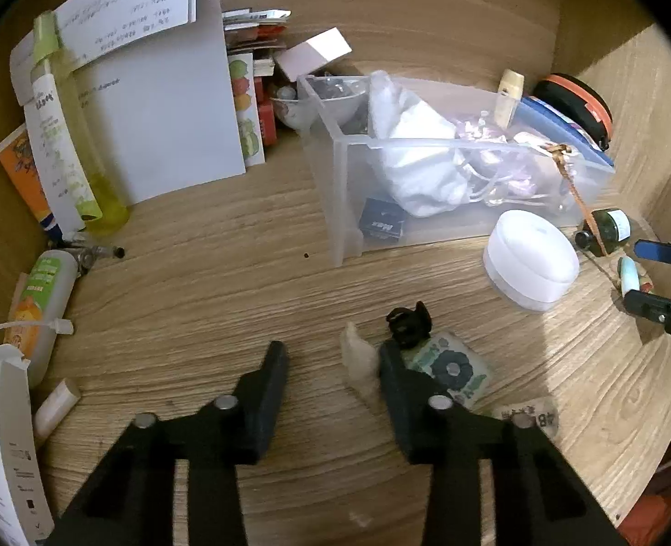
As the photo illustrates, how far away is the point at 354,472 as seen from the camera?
94 mm

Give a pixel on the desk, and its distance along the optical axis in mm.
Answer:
[197, 280], 157 mm

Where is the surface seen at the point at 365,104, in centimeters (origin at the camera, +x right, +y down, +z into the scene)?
(2.9, -16.2, 23.6)

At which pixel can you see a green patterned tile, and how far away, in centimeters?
(453, 371), 10.9 centimeters

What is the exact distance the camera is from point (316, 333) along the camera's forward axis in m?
0.136

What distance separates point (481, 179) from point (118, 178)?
0.290 m

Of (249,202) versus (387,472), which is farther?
(249,202)

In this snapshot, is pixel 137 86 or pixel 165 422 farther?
pixel 137 86

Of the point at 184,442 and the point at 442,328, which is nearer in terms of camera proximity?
the point at 184,442

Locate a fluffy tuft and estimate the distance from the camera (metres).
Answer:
(358, 360), 0.115 metres

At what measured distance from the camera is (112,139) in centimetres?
16.6

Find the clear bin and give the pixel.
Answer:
(334, 164)

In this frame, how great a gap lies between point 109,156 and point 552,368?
1.191ft

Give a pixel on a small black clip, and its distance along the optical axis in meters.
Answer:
[408, 322], 0.125 meters

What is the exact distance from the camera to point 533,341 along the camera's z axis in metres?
0.129

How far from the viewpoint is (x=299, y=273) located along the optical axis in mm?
161

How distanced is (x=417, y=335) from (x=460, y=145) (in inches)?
3.65

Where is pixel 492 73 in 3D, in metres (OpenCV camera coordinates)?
(0.256, -0.327, 0.321)

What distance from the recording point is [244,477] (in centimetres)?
9.0

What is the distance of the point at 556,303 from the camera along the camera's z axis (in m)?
0.144

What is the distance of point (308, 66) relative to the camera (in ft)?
0.726

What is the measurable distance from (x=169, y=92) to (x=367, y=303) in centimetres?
21.7
